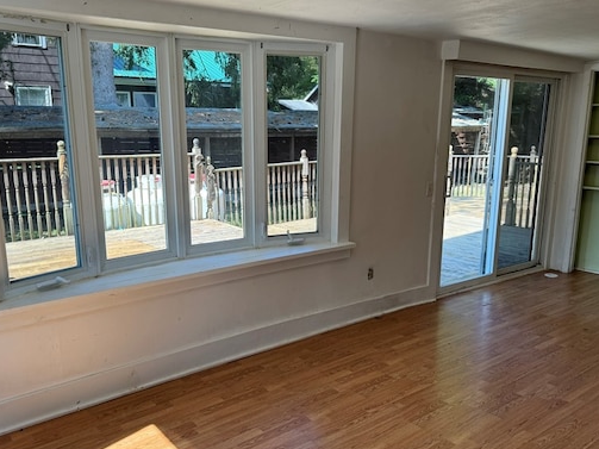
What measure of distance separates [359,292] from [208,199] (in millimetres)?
1445

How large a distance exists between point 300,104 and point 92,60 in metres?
1.42

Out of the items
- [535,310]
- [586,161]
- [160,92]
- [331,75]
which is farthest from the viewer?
[586,161]

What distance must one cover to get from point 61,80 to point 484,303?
12.2 feet

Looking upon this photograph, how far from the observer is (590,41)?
3.95 meters

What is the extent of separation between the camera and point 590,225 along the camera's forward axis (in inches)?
219

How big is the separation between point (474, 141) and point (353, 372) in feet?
8.62

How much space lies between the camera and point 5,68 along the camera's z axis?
2500 millimetres

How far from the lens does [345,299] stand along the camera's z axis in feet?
13.0

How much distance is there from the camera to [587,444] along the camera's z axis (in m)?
2.49

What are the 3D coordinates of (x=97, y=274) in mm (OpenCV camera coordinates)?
(-1183, 292, 2922)

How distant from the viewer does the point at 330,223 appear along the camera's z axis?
383 centimetres

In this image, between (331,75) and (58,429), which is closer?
(58,429)

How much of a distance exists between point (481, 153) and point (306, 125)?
2.04m

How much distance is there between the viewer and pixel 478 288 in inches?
194

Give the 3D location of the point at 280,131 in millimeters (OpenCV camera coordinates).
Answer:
(-135, -646, 3563)

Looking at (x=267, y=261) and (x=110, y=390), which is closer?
(x=110, y=390)

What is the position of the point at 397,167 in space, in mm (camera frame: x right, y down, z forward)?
(762, -446, 4039)

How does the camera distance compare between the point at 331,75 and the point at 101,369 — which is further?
the point at 331,75

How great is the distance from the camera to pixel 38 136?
8.62ft

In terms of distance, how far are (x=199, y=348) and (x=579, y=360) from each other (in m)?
2.49

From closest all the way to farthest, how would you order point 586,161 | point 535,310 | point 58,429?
point 58,429
point 535,310
point 586,161

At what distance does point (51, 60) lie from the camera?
8.70 ft
